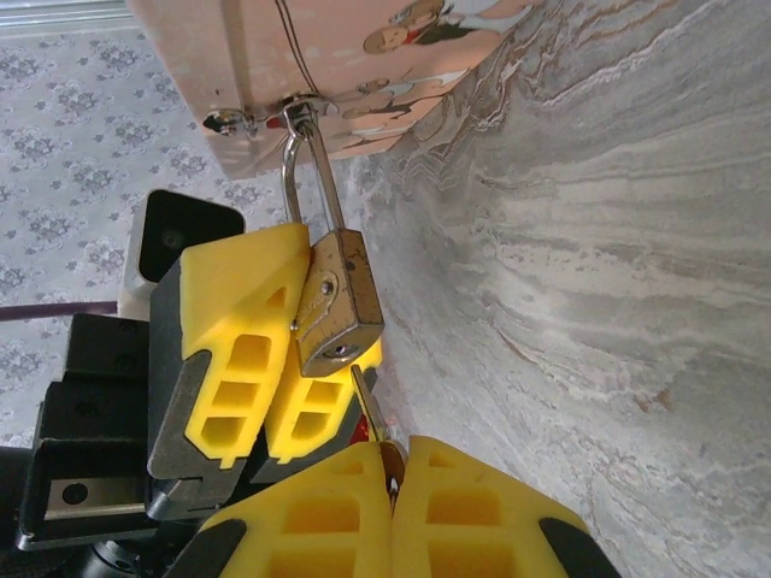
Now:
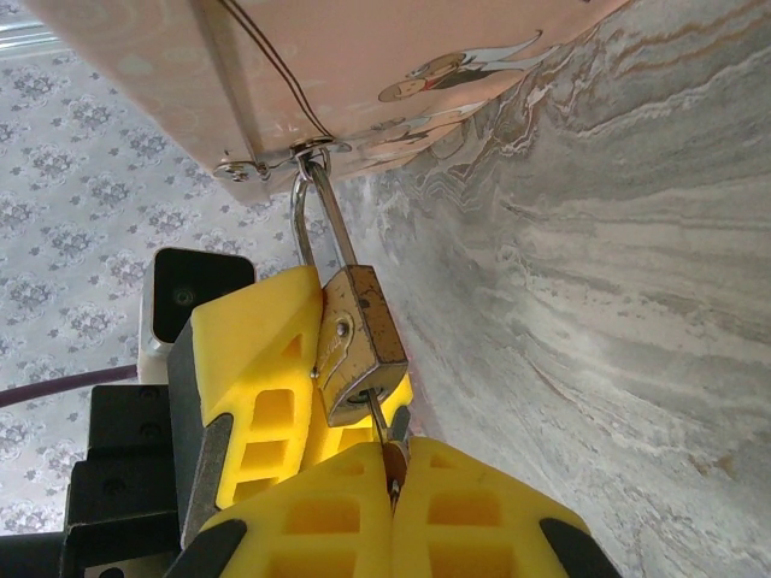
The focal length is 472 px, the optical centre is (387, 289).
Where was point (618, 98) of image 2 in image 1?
[578, 66]
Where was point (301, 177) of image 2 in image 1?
[291, 136]
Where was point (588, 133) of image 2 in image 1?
[552, 101]
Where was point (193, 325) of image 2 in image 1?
[182, 264]
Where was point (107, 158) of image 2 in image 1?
[91, 144]
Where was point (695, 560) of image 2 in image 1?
[637, 496]
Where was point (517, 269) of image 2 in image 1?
[488, 240]
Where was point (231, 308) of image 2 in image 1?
[217, 253]
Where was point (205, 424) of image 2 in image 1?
[184, 357]
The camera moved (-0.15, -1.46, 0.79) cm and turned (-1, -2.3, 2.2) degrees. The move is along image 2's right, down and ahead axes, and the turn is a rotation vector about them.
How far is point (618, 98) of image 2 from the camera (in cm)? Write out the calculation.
Match in image 1: (578, 66)
Lens distortion: small
Without the rotation = (578, 66) rotated by (1, 2.3, -2.2) degrees = (593, 44)
Shift in y = 44 - 98 = -54 px
Pixels from centre = 44 - 289 = -245 px
Depth = (focal length · move down - pixels from centre · move ahead) / shift = (472 · (-1.46) - (-245) · 0.79) / (-54) = (-689.12 - (-193.55)) / (-54) = -495.57 / (-54) = 9.2 cm
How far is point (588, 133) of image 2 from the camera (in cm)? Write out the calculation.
Match in image 1: (552, 101)
Lens distortion: small
Without the rotation = (552, 101) rotated by (1, 2.3, -2.2) degrees = (567, 82)
Shift in y = 82 - 133 = -51 px
Pixels from centre = 82 - 289 = -207 px
Depth = (focal length · move down - pixels from centre · move ahead) / shift = (472 · (-1.46) - (-207) · 0.79) / (-51) = (-689.12 - (-163.53)) / (-51) = -525.59 / (-51) = 10.3 cm
